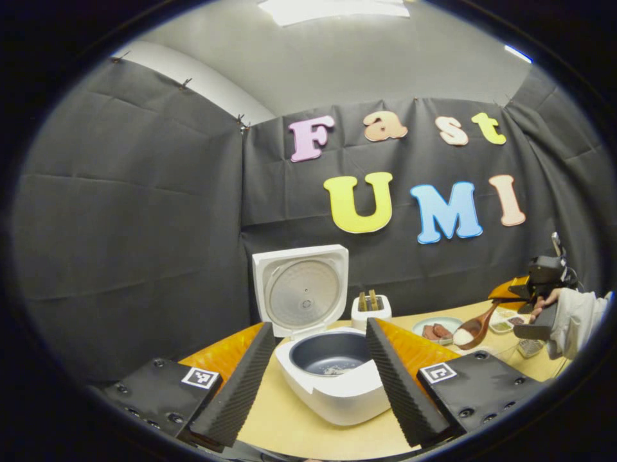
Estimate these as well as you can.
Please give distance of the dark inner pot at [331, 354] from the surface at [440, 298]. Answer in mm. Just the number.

690

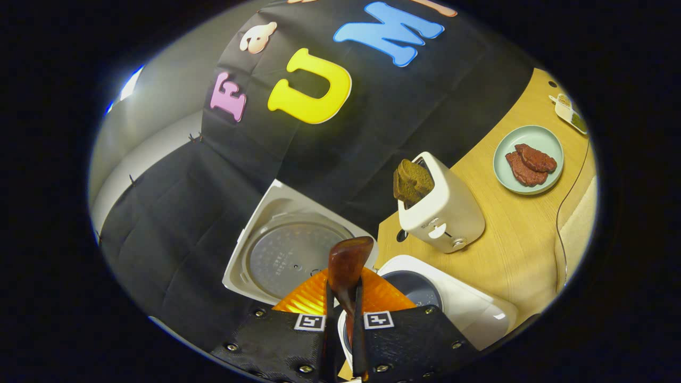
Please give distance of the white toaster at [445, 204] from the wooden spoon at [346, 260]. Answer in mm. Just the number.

227

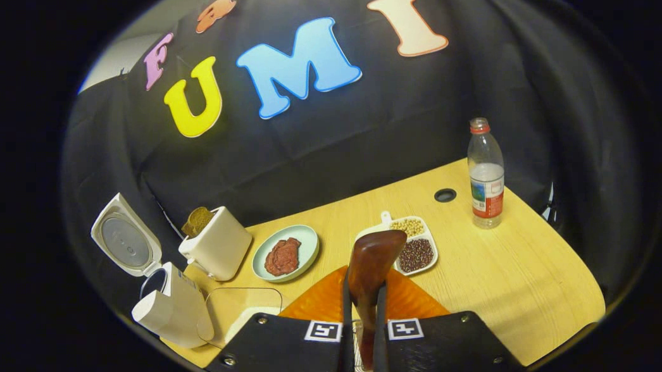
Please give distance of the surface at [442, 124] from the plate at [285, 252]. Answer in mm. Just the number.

624

